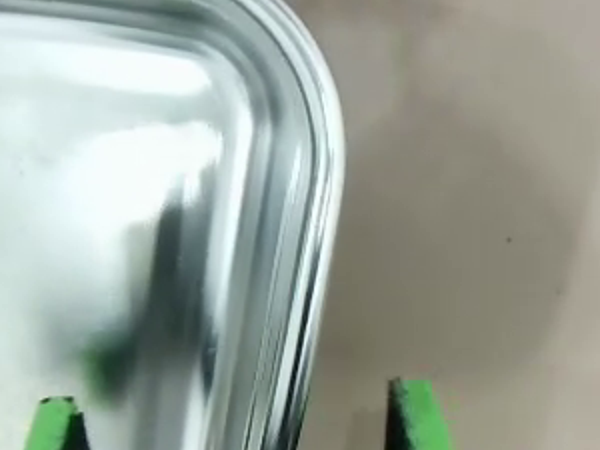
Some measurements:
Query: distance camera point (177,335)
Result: 15.9 cm from the camera.
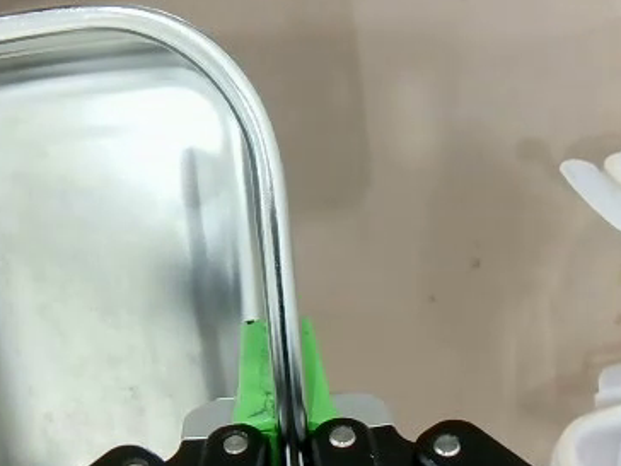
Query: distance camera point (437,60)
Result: 27.0 cm from the camera.
